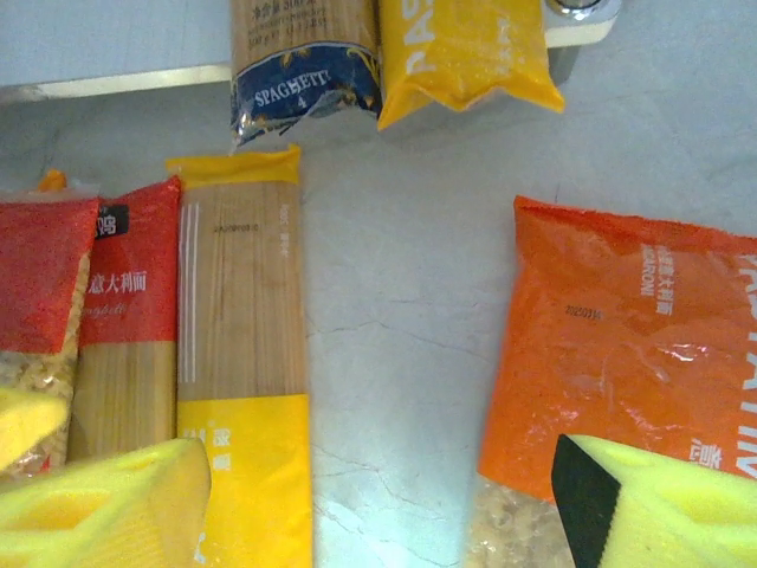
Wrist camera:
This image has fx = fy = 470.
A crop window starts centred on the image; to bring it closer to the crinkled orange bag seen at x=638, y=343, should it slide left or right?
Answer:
right
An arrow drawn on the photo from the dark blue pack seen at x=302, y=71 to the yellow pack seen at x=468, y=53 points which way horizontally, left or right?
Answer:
right
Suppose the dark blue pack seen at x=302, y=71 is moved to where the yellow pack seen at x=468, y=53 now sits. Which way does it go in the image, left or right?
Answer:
right
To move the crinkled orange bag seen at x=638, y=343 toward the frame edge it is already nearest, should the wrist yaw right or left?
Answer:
left
